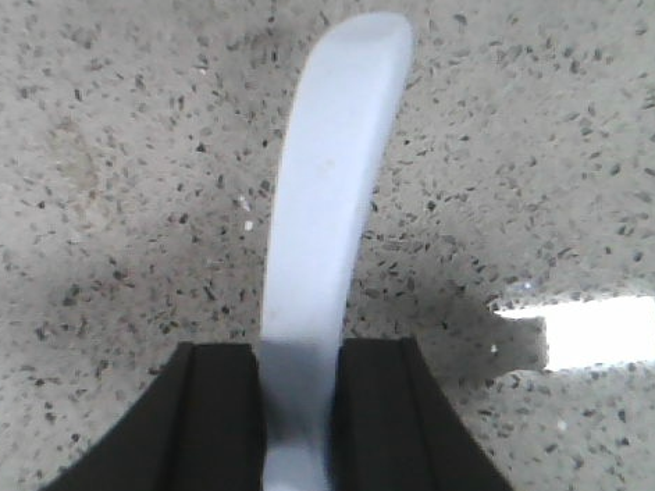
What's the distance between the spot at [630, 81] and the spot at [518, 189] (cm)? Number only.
3.6

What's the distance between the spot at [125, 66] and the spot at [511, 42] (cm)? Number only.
9.5

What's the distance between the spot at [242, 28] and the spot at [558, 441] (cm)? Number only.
12.7

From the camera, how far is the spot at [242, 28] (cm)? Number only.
16.7

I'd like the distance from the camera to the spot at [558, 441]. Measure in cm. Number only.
17.3

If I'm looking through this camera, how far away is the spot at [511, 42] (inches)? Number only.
6.5

